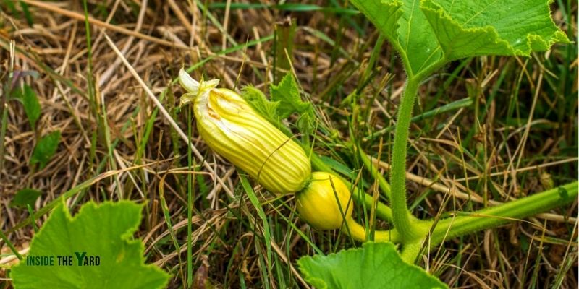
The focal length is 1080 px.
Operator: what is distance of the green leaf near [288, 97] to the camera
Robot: 63.9 centimeters
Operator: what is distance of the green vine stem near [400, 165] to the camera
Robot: 61.6 centimeters
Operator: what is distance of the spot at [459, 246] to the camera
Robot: 69.2 centimeters
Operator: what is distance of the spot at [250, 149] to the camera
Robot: 60.7 centimeters
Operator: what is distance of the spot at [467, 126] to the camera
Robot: 78.8 centimeters
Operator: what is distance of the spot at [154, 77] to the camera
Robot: 82.6 centimeters
